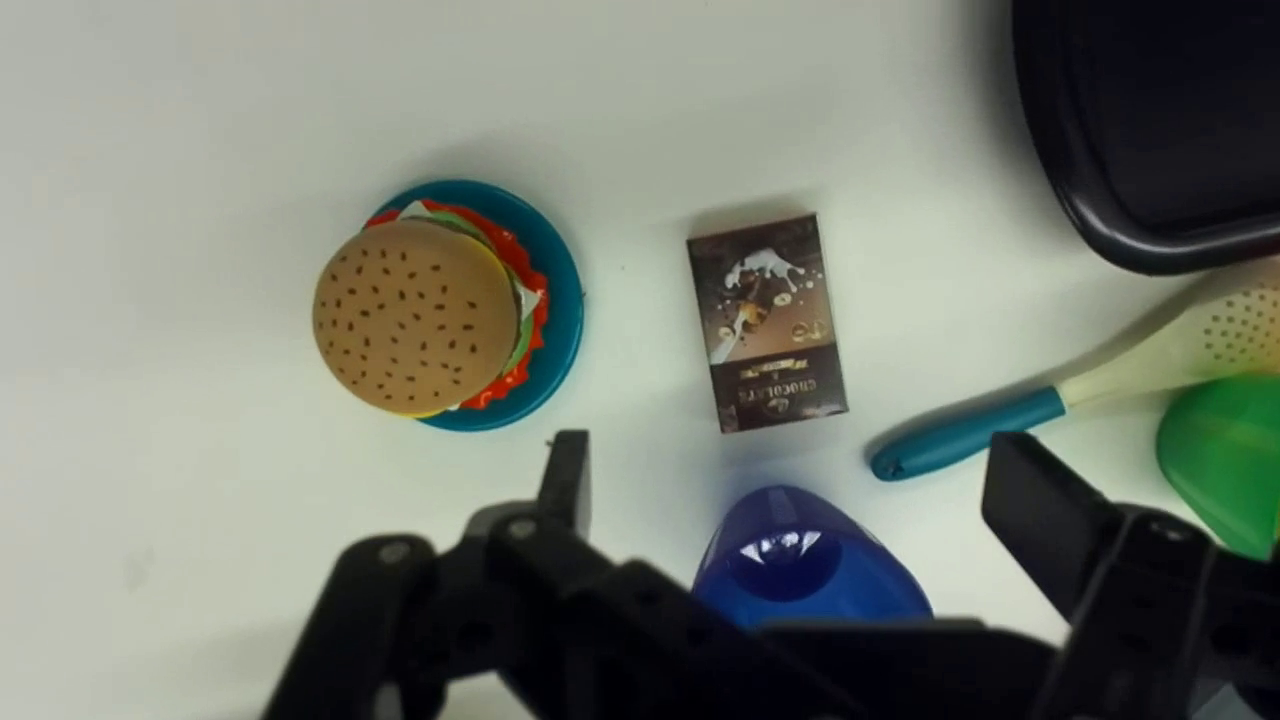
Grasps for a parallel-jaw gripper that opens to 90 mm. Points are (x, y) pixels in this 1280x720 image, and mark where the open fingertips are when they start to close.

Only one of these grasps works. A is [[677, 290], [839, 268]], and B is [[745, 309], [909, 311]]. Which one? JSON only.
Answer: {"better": "A", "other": "finger_hits_object"}

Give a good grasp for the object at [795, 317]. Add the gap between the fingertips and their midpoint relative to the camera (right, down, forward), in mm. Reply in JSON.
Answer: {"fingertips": [[676, 339], [855, 305]], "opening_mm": 70, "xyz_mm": [47, -15, 284]}

